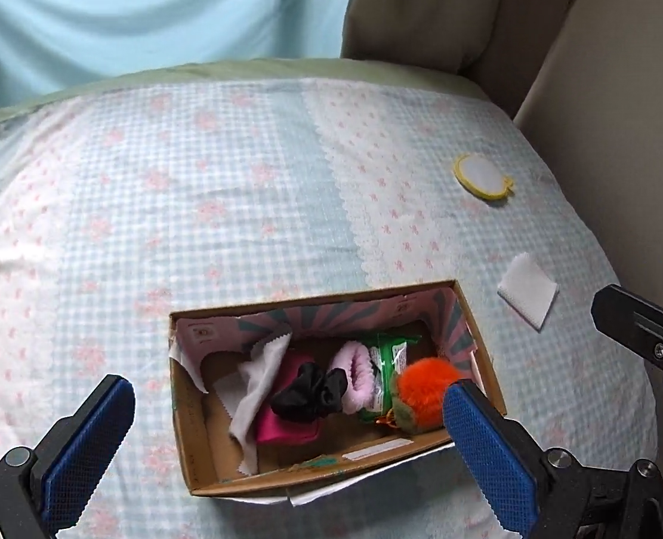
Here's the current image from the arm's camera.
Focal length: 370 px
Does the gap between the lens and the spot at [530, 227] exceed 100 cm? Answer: No
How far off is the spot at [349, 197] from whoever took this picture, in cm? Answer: 56.6 cm
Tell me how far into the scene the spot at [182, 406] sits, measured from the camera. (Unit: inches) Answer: 11.6 in
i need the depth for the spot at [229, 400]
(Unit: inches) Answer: 14.9 in
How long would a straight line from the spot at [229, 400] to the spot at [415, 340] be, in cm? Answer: 22.5 cm
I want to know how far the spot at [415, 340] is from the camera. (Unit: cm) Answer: 42.2 cm
